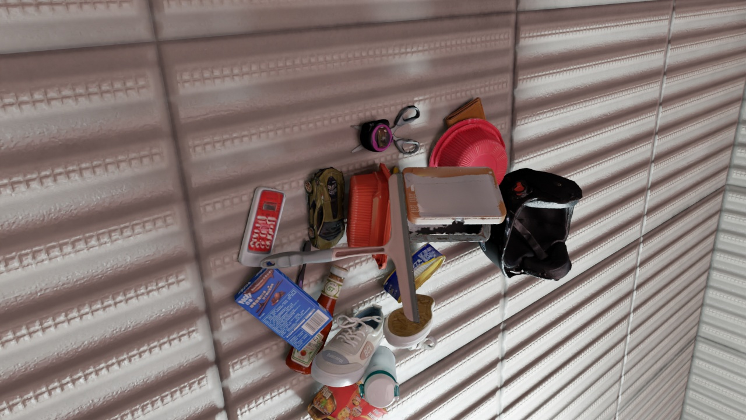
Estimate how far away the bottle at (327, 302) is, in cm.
100.0
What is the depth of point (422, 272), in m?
1.10
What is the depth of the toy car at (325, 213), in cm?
96.3
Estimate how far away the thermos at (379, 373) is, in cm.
103.9
